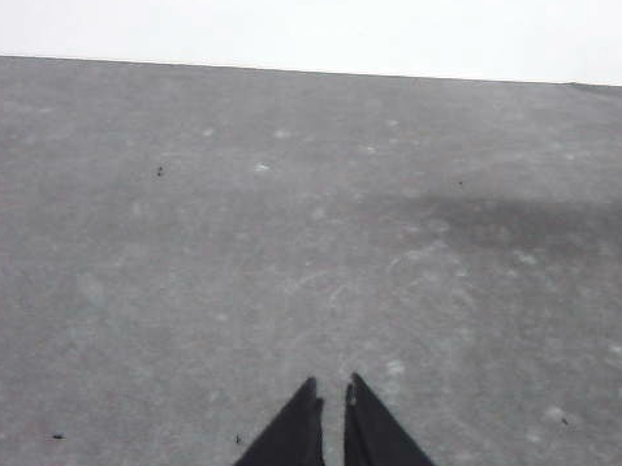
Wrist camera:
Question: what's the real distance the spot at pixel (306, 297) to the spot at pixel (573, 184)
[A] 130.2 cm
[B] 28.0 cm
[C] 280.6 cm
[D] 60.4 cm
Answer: [B]

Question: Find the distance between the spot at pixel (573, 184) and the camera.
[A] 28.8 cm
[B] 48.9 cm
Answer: [B]

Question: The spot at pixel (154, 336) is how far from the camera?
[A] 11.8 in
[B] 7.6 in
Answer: [A]

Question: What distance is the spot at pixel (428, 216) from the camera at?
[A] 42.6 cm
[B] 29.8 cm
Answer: [A]

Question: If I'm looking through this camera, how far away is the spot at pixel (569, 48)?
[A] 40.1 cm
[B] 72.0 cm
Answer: [B]

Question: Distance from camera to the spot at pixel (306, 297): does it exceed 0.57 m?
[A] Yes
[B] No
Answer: [B]

